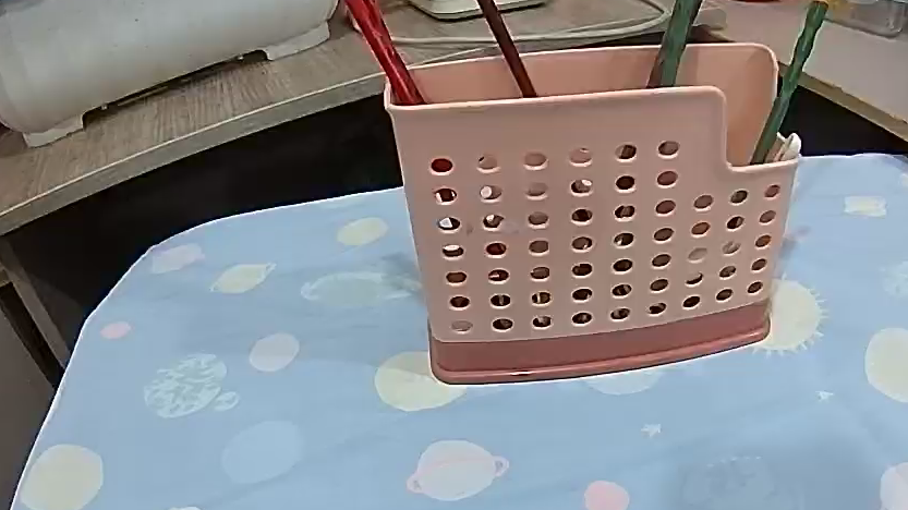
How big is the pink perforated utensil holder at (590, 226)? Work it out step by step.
Real span ~ 15.9 cm
Edges: (581, 50), (625, 369)
Apparent span = sqrt((625 - 581)**2 + (369 - 50)**2) = 322 px
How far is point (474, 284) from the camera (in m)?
0.306
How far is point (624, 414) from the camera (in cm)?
31.3
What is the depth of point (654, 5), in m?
0.630
